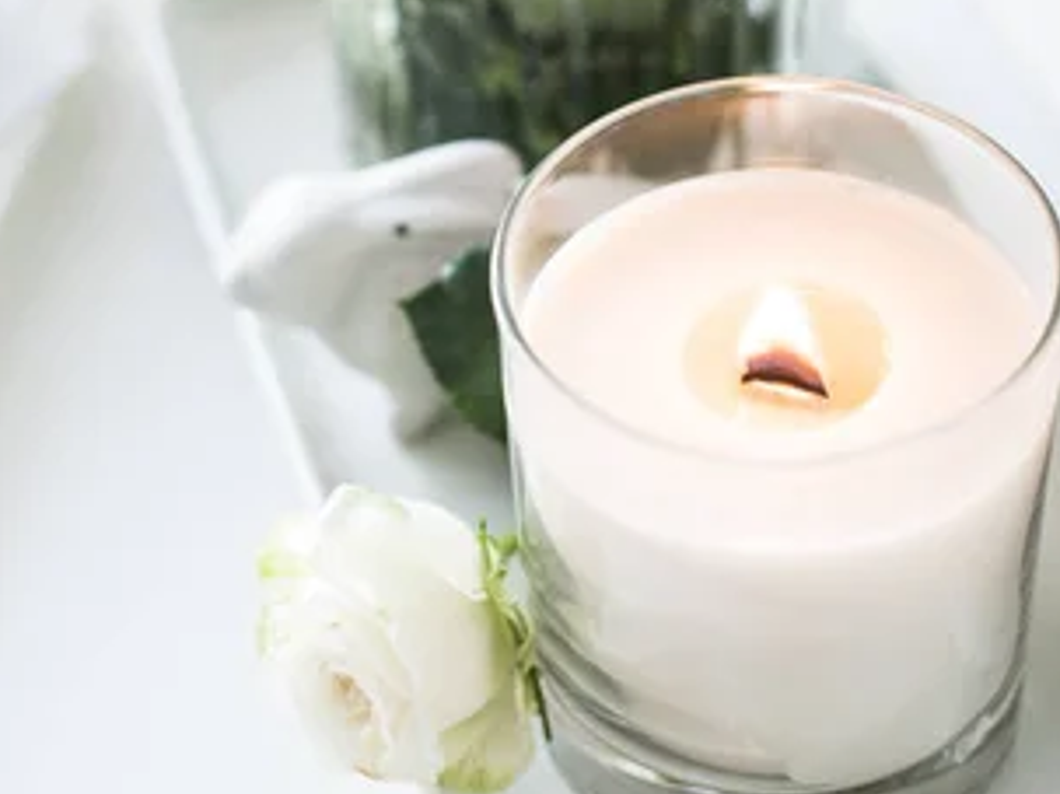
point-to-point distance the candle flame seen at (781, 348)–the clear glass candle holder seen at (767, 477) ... 40 mm
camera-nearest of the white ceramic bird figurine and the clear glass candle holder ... The clear glass candle holder
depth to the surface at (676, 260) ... 582 mm
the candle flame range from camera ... 561 mm
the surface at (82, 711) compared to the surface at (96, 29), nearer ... The surface at (82, 711)
